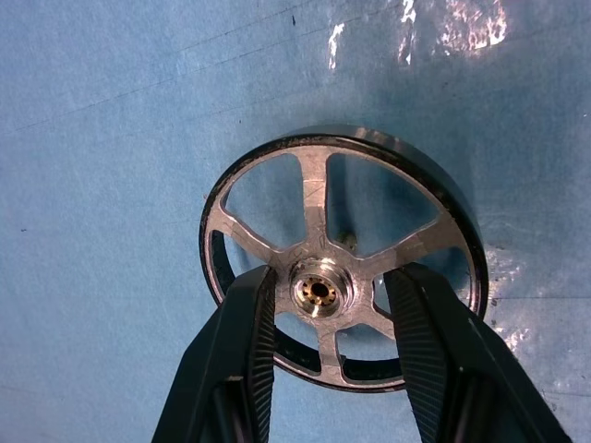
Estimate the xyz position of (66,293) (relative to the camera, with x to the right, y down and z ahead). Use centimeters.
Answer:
(-13.8, 4.2, 21.7)

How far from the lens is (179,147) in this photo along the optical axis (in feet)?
0.471

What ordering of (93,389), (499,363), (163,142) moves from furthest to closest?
(93,389), (163,142), (499,363)

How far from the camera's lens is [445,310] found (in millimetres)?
76

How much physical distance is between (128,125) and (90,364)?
0.568 feet

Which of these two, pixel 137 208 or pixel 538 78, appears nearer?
pixel 538 78

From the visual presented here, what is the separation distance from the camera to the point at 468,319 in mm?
73

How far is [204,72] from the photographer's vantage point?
128 millimetres

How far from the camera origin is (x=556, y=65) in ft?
0.294

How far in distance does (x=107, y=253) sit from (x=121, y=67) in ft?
0.309

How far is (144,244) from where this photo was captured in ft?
0.570

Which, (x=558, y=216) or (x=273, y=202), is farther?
(x=273, y=202)

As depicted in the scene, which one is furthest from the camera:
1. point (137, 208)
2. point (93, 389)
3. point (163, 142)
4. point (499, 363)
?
point (93, 389)

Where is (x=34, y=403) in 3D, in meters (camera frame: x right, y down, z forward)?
(-0.210, 0.144, 0.288)

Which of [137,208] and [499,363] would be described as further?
[137,208]

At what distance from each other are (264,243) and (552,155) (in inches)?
3.35

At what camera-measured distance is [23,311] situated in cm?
24.4

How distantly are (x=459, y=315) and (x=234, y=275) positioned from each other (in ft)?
0.324

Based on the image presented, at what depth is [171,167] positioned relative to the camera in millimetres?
149

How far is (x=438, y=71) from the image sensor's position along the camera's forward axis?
0.100 meters

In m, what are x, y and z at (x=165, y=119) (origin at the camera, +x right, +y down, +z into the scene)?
(-0.051, -0.041, 0.141)

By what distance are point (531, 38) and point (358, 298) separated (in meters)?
0.081

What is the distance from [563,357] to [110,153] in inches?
7.43
